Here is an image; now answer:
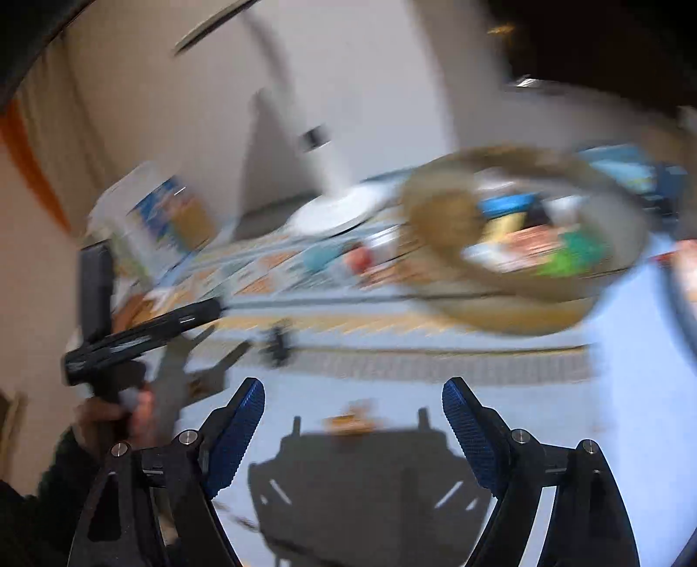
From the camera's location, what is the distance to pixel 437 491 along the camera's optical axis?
13.0 centimetres

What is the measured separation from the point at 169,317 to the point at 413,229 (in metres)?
0.220

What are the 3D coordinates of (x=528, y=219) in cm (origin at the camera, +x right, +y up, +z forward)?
(18.5, 9.4, 22.6)

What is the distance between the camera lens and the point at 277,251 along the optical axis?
1.347 ft

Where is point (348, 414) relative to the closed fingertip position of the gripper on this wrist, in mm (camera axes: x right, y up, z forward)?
(-4, -42, 60)

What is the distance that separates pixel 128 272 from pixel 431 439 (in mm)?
768

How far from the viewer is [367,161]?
0.435 m

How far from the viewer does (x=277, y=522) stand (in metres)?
0.143

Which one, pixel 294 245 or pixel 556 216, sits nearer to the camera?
pixel 556 216

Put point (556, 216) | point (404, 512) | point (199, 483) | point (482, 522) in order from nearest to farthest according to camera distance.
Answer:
point (199, 483) < point (482, 522) < point (404, 512) < point (556, 216)

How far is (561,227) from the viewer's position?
0.665ft

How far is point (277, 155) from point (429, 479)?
56.6 centimetres

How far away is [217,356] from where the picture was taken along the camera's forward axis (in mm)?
289

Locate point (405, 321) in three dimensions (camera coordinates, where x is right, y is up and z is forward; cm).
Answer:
(4.7, -1.0, 23.1)

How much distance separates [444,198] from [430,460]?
27.9 cm

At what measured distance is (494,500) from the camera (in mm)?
112

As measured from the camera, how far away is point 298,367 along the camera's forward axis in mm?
236

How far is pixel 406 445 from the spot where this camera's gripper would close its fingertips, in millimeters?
70

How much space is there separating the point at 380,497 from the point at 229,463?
0.366ft

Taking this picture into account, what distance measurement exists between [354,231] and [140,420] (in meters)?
0.346

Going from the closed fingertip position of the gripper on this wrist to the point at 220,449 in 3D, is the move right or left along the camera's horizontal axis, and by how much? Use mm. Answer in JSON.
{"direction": "left", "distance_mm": 43}

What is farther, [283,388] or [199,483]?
[283,388]

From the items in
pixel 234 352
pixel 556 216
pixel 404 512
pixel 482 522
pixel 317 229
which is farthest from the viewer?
pixel 317 229

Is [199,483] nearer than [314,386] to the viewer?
Yes

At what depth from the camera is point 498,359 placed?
174mm

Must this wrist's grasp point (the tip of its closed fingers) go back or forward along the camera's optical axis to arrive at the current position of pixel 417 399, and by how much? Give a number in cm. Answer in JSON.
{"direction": "forward", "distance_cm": 5.0}

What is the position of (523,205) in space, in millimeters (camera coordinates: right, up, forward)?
(196, 118, 244)
